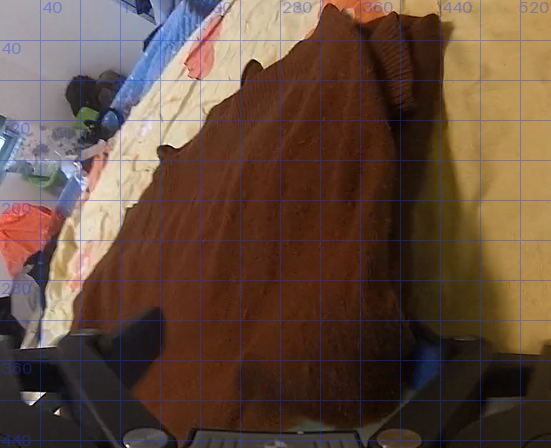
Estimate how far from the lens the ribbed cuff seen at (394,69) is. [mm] approximately 184 mm
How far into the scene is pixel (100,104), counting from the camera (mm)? approximately 2674 mm
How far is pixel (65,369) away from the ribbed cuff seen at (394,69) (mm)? approximately 177 mm
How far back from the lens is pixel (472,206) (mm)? approximately 141 mm
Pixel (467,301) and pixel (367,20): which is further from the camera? pixel (367,20)
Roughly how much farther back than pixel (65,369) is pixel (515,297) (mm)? approximately 39 mm
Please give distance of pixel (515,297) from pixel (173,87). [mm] approximately 576 mm
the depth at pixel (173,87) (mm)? approximately 598 mm
